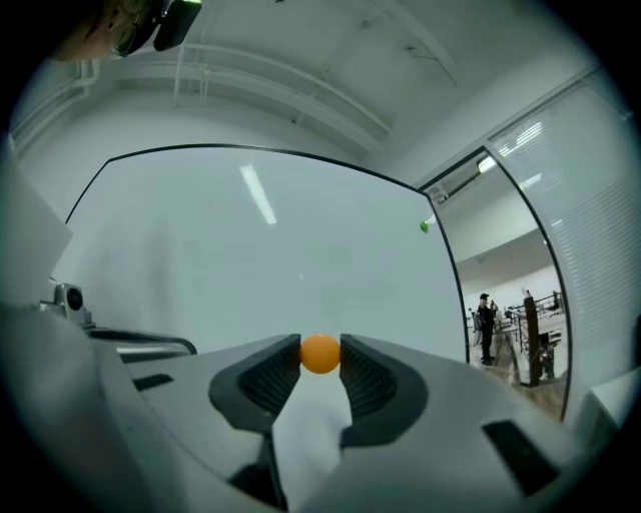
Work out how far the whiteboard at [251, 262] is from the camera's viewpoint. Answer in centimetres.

21.5 cm

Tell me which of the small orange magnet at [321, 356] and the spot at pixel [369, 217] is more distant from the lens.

The spot at pixel [369, 217]

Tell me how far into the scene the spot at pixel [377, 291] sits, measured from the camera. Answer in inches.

9.9 in

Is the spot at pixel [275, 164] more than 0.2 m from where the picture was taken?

Yes

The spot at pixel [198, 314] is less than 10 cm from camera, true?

No

